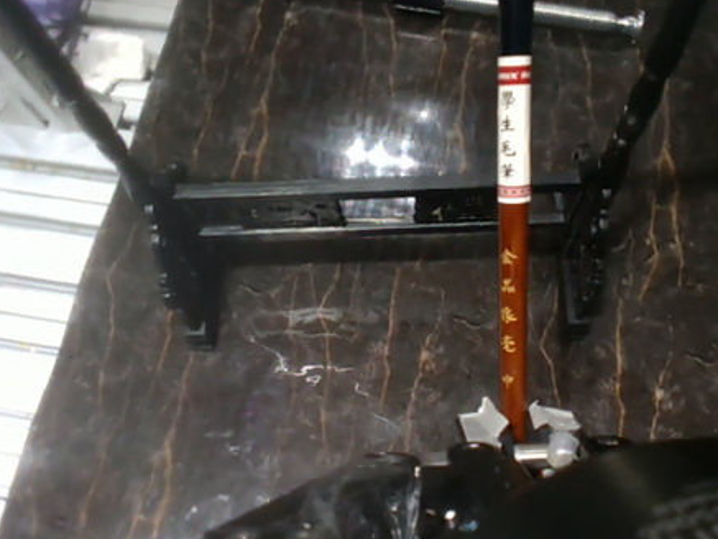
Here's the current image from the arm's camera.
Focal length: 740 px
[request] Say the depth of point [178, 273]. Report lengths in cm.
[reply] 43.7 cm
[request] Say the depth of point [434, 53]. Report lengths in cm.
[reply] 57.0 cm
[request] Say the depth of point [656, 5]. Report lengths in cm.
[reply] 57.2 cm
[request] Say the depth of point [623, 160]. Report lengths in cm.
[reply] 35.9 cm
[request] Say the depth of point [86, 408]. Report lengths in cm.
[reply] 48.3 cm
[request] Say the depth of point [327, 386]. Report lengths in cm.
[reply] 47.6 cm
